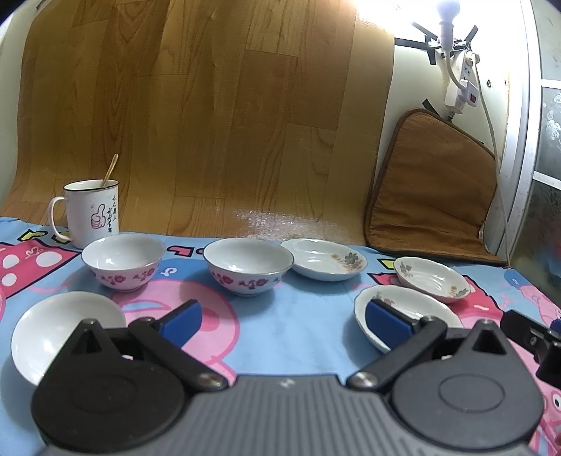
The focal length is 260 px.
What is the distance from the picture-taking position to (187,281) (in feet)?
0.865

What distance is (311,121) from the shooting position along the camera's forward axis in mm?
412

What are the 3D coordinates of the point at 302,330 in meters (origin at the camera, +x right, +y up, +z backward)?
(0.013, -0.079, -0.220)

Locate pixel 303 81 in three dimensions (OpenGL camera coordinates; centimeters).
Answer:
(2.6, 26.8, -37.8)

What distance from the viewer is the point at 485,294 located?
1.034 ft

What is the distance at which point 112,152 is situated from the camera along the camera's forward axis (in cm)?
36.7

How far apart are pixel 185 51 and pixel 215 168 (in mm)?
220

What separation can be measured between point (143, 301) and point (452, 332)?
0.790ft

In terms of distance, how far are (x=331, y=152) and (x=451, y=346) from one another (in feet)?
1.354

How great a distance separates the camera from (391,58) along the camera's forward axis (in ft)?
1.223

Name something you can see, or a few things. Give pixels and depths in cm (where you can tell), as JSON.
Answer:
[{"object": "white mug", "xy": [92, 212], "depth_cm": 27.3}, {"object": "wood-pattern sheet", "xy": [210, 116], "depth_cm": 38.1}, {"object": "plain white bowl", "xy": [61, 328]}]

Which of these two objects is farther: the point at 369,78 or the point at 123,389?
the point at 369,78

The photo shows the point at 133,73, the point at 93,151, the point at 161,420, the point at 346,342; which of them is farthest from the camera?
the point at 93,151

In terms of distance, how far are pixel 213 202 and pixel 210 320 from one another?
0.865 ft

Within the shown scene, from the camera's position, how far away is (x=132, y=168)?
387 mm

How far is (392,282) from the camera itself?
32.6cm

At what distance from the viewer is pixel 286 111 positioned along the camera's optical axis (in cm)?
39.8

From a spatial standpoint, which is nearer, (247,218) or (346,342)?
(346,342)
